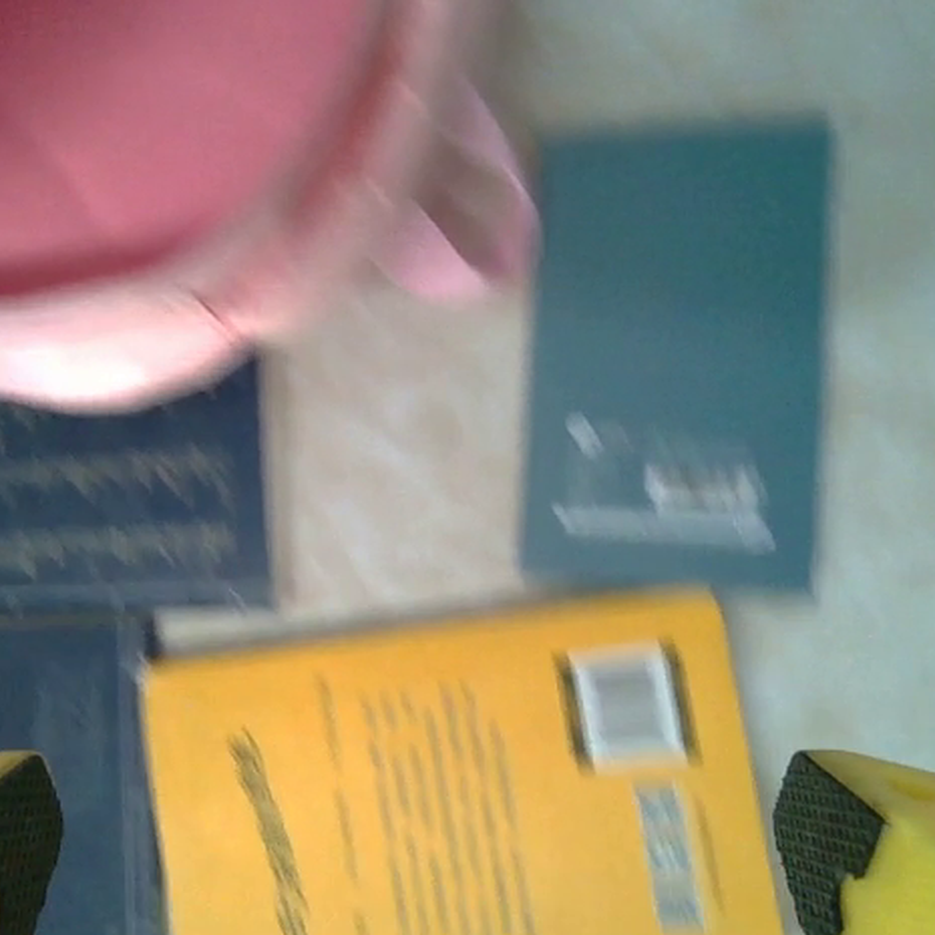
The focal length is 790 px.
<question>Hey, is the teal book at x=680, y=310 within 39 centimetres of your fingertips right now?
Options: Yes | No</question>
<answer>Yes</answer>
